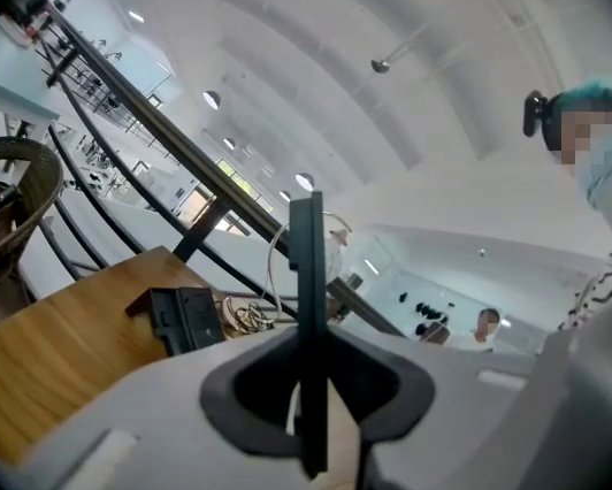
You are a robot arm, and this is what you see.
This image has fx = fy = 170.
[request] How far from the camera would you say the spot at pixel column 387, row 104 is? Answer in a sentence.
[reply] The spot at pixel column 387, row 104 is at a depth of 2387 millimetres.
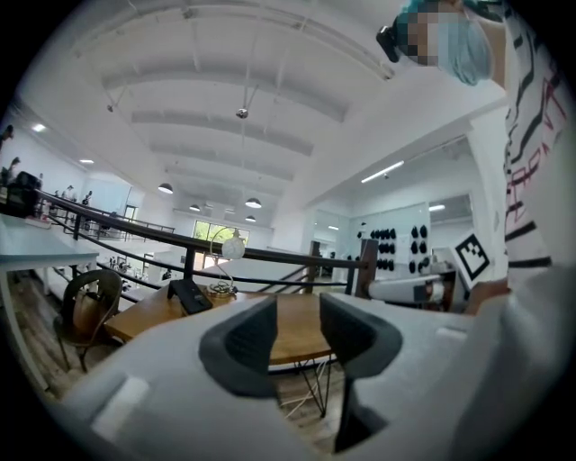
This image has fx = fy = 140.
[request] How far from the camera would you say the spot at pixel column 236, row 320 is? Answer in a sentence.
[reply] The spot at pixel column 236, row 320 is at a depth of 63 millimetres.
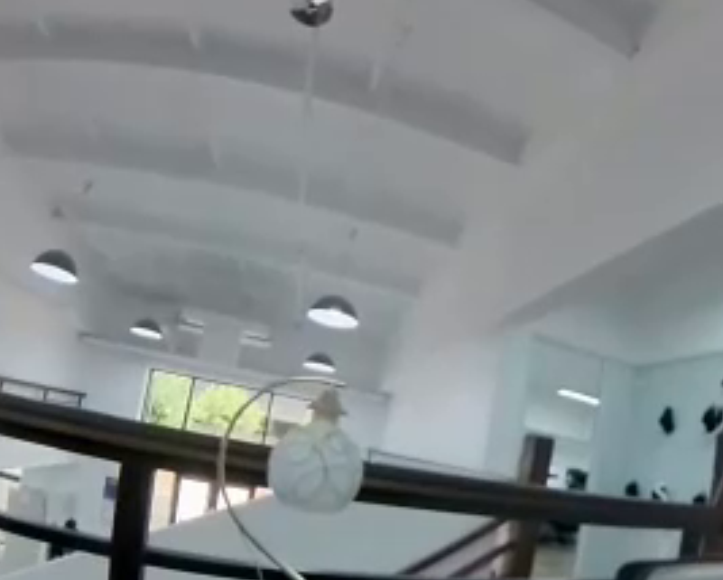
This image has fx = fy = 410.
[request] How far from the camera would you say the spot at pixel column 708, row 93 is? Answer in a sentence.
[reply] The spot at pixel column 708, row 93 is at a depth of 1606 millimetres.
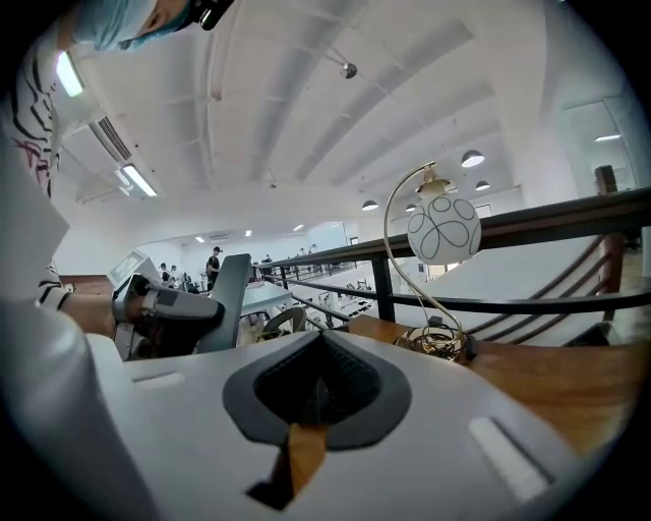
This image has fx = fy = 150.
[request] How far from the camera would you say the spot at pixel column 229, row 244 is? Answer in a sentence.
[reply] The spot at pixel column 229, row 244 is at a depth of 4944 millimetres.
